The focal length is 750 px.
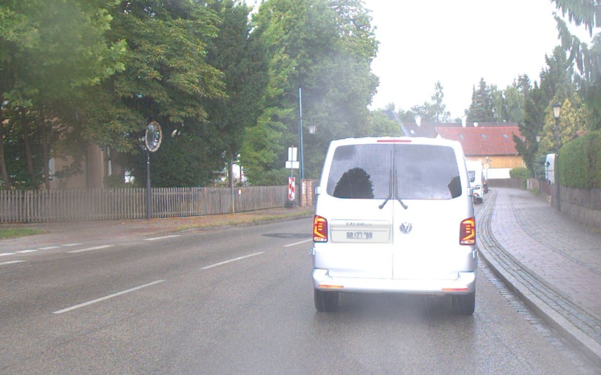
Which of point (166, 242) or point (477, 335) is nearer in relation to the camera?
point (477, 335)

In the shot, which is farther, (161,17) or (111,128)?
(161,17)

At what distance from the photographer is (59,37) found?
661 inches

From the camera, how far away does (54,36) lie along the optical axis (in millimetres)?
16614

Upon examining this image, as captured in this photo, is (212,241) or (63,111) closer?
(212,241)

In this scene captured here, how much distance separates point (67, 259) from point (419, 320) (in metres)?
8.48

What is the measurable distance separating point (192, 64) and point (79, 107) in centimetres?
366

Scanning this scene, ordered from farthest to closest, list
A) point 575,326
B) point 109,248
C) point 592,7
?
point 592,7
point 109,248
point 575,326

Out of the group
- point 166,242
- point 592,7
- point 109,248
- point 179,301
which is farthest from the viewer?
point 592,7

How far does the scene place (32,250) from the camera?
16.2 metres

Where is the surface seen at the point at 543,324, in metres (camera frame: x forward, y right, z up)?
(7.85, 2.57, -1.38)

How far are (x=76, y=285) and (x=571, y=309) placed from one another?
22.5ft

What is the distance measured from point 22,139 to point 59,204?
2751mm

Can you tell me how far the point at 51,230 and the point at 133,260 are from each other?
27.7 feet

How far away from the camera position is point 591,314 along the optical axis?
7.83 meters

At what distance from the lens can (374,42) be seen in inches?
2214

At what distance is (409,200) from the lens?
25.8 feet

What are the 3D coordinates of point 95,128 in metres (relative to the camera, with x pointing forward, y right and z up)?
(22.20, -5.99, 1.65)

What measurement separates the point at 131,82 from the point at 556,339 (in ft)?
59.0

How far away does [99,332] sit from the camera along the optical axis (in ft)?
25.0

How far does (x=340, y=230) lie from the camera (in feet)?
26.2

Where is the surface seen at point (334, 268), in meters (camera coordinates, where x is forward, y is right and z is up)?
(7.97, 0.37, -0.83)

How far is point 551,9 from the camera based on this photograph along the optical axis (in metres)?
23.4
